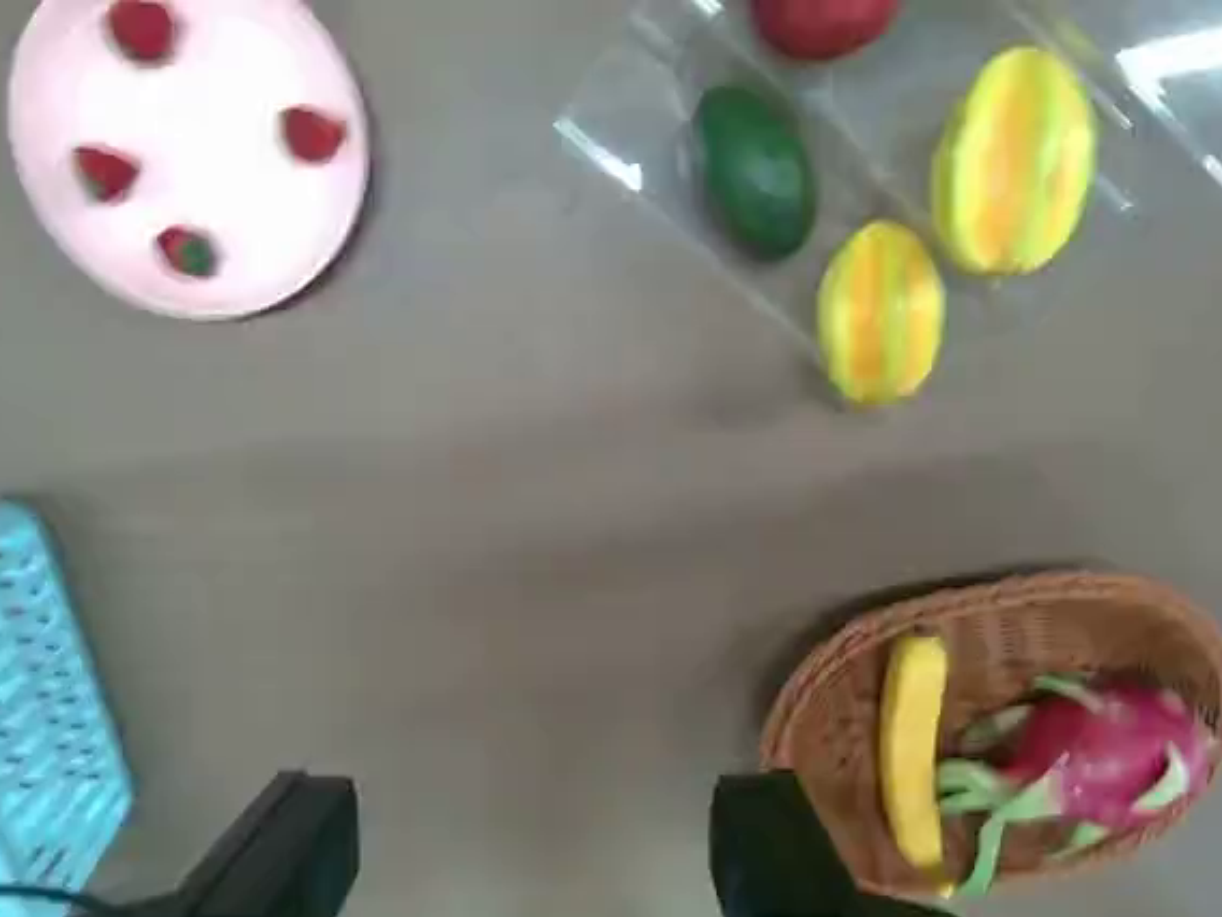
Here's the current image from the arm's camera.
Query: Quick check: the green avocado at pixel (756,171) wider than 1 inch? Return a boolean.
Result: True
